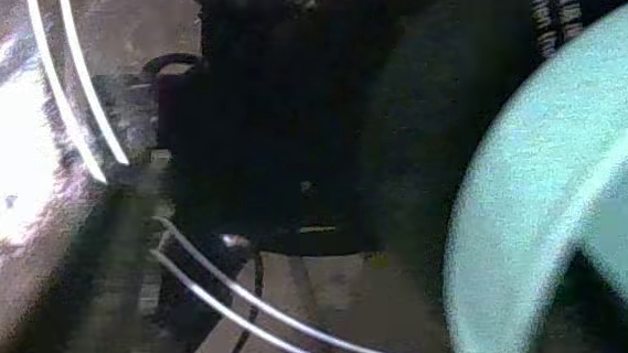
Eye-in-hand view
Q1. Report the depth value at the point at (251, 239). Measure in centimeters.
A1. 14.7

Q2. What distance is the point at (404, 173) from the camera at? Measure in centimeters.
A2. 14.6

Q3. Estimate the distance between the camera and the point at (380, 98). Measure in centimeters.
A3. 14.0

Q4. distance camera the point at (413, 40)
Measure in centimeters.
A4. 13.7

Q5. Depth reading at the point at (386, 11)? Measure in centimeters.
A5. 13.5

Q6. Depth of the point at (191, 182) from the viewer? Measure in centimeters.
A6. 14.1

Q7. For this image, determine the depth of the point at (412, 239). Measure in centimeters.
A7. 15.2

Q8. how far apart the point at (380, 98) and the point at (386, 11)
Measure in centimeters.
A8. 1.6

